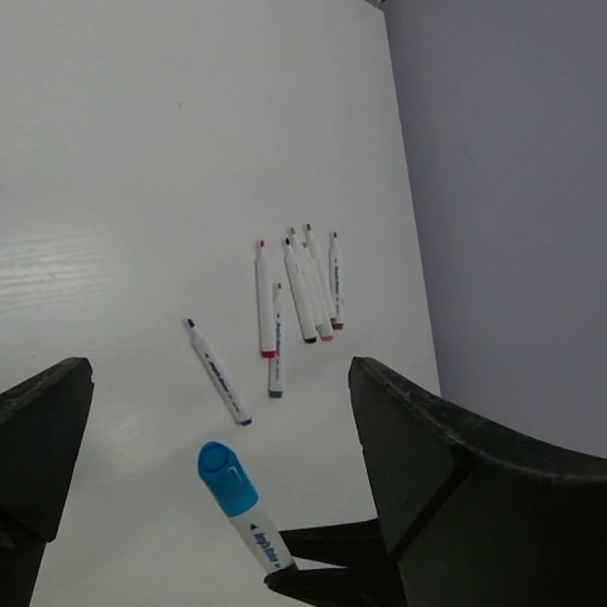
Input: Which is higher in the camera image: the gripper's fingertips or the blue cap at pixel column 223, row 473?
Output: the gripper's fingertips
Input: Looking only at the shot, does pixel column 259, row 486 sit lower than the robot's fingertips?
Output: yes
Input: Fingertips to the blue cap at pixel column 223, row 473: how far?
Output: 3.4cm
